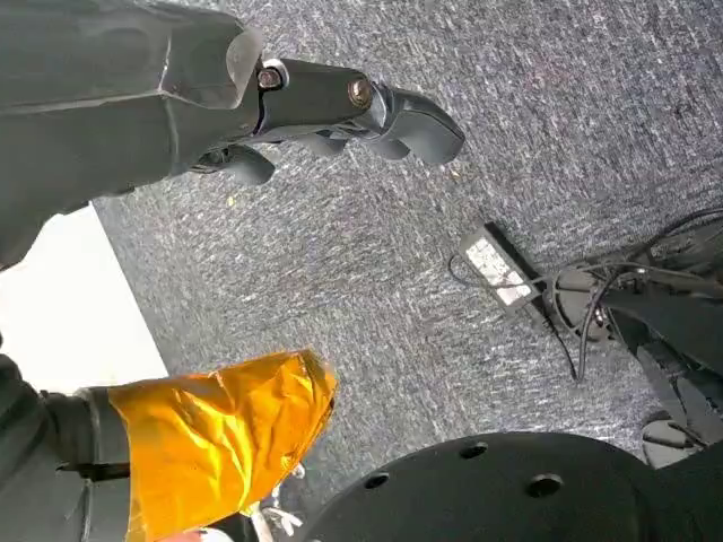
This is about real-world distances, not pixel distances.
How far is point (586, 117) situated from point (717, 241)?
172mm

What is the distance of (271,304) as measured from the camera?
2.913 feet

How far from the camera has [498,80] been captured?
0.561 metres

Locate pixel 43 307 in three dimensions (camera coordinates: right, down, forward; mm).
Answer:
(-690, 80, 1004)

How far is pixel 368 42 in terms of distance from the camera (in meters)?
0.647

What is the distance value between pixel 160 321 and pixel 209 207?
374 mm

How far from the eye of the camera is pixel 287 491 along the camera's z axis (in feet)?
3.256

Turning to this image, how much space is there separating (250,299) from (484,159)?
523 mm

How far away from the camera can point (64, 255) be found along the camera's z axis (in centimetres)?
108.6

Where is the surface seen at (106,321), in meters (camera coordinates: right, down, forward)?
(-0.604, 0.119, 1.107)

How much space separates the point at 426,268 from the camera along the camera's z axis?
26.64 inches

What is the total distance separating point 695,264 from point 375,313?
1.343ft

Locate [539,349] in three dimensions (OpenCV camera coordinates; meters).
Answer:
(0.220, 0.098, 0.614)

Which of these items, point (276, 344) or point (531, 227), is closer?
point (531, 227)

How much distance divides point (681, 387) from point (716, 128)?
0.310 metres

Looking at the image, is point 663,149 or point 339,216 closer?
point 663,149

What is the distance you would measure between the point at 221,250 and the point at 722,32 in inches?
31.14

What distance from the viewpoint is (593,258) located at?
0.548 m

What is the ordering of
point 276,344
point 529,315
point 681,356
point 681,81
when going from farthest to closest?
point 276,344 → point 529,315 → point 681,81 → point 681,356

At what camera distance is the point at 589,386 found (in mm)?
591

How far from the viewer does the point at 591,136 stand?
52.0 centimetres

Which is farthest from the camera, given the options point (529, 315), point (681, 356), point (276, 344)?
point (276, 344)
